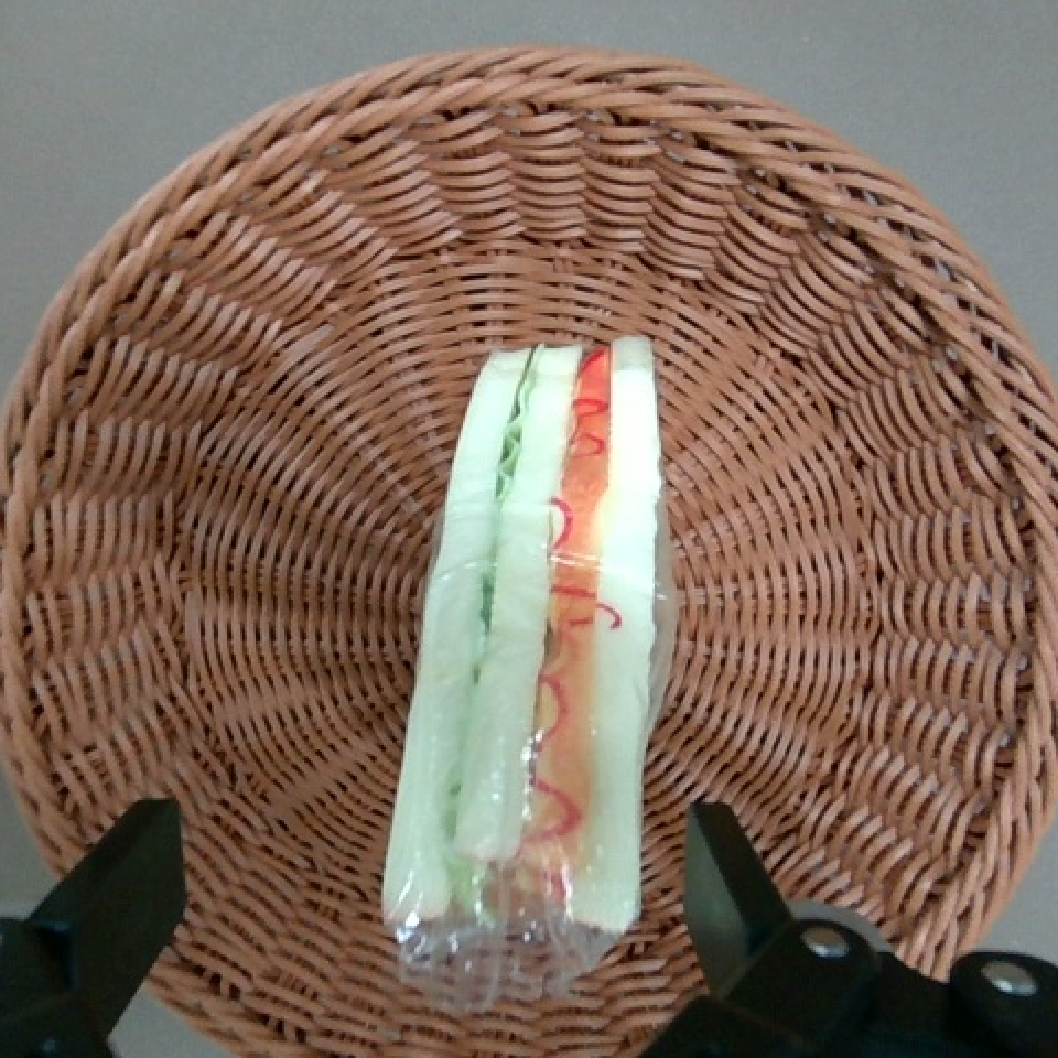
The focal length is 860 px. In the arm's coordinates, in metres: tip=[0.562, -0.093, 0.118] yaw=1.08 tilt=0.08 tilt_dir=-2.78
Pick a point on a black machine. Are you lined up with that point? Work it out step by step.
Black machine: at (36, 986)
Spot straight below the gripper: (440, 814)
Offset right in the image ≈ -0.038 m
Offset up in the image ≈ 0.010 m, ignoring height (the point only appears below the landing spot because of the viewpoint)
Image right, in the arm's axes = (cos(yaw), sin(yaw)) = (cos(1.08), sin(1.08)) = (0.471, 0.882)
Image up, in the arm's axes = (-sin(yaw), cos(yaw)) = (-0.882, 0.471)
Move = offset right × image right + offset up × image up = -0.038 × (0.471, 0.882) + 0.010 × (-0.882, 0.471) = (-0.027, -0.029) m
New position = tip + move = (0.562, -0.093) + (-0.027, -0.029) = (0.535, -0.122) m
Distance to move = √((-0.027)² + (-0.029)²) = 0.040 m
Lined up (within 0.02 m)? 0.040 ≥ 0.02, so no
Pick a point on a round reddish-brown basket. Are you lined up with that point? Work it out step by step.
Round reddish-brown basket: at (221, 452)
Spot straight below the gripper: (440, 814)
Offset right in the image ≈ -0.080 m
Offset up in the image ≈ 0.069 m
Image right, in the arm's axes = (cos(yaw), sin(yaw)) = (cos(1.08), sin(1.08)) = (0.471, 0.882)
Image up, in the arm's axes = (-sin(yaw), cos(yaw)) = (-0.882, 0.471)
Move = offset right × image right + offset up × image up = -0.080 × (0.471, 0.882) + 0.069 × (-0.882, 0.471) = (-0.099, -0.038) m
New position = tip + move = (0.562, -0.093) + (-0.099, -0.038) = (0.463, -0.131) m
Distance to move = √((-0.099)² + (-0.038)²) = 0.106 m
Lined up (within 0.02 m)? 0.106 ≥ 0.02, so no
